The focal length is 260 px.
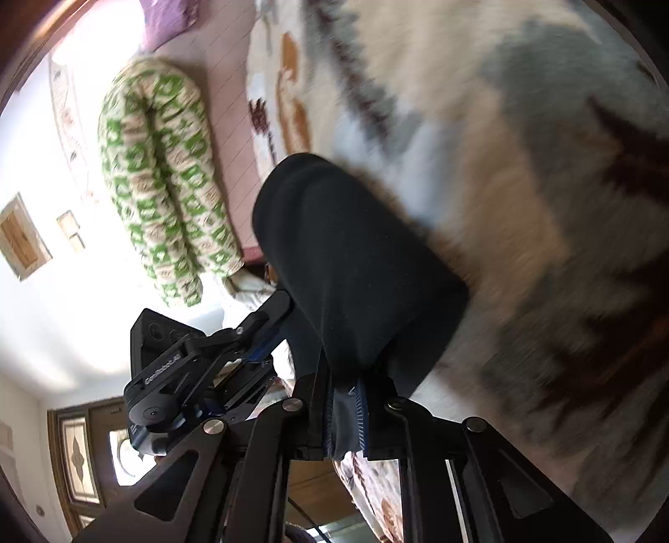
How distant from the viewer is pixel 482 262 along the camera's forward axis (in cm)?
6.9

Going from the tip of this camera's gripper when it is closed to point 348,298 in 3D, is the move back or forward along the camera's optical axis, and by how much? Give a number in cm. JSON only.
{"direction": "back", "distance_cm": 2.9}

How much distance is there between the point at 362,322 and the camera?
97mm

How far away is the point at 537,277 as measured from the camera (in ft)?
0.17

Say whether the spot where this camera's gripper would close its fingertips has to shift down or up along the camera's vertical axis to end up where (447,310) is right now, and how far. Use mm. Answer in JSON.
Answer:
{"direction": "up", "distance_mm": 28}

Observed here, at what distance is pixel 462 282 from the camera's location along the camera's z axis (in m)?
0.08

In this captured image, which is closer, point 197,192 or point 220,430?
point 220,430

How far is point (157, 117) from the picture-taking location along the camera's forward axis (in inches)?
9.45

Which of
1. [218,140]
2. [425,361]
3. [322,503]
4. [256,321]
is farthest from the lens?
[322,503]

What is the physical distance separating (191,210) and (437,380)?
457 mm

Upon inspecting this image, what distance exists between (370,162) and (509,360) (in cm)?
10.0

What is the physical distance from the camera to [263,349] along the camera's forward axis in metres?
0.16

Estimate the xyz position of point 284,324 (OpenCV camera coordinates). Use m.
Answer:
(-0.037, 0.024, 0.161)

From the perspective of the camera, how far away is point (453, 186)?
70mm

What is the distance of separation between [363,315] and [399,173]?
2.28 inches

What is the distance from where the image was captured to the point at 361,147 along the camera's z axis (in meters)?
0.11

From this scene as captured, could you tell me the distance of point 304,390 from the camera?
0.09m

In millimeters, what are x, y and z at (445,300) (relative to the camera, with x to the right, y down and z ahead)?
(35, 4, 81)

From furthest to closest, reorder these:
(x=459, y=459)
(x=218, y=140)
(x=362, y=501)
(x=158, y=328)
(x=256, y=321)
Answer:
(x=362, y=501), (x=218, y=140), (x=158, y=328), (x=256, y=321), (x=459, y=459)

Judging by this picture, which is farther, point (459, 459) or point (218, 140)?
point (218, 140)

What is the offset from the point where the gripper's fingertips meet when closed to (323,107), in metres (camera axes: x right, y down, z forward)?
(-0.013, -0.149, 0.003)

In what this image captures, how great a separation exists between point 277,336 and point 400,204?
4.51 inches

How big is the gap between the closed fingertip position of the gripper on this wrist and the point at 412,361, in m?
0.04

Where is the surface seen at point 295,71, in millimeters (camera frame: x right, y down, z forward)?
(-36, -170, 146)

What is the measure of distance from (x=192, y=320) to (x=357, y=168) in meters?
1.25

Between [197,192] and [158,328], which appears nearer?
[158,328]

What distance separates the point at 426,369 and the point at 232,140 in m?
0.46
